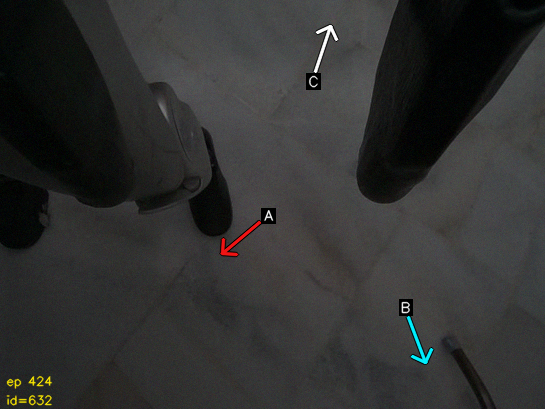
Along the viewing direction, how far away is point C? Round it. 64 centimeters
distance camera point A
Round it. 57 centimeters
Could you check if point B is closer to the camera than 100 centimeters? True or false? True
